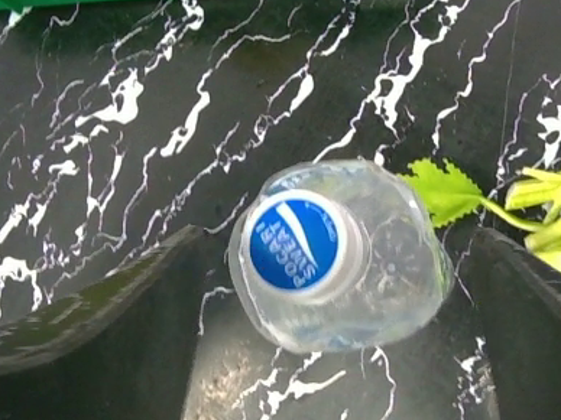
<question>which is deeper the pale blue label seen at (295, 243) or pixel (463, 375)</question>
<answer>pixel (463, 375)</answer>
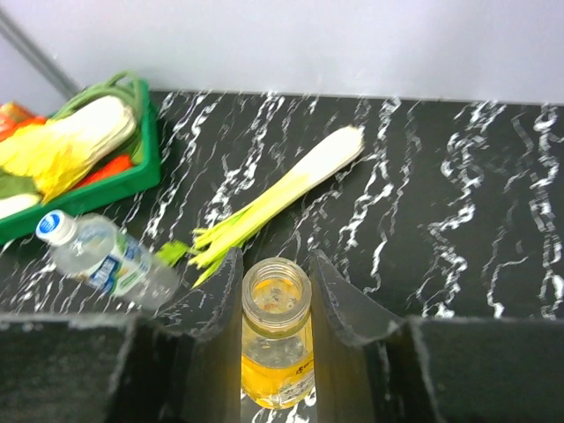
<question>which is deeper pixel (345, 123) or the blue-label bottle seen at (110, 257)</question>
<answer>pixel (345, 123)</answer>
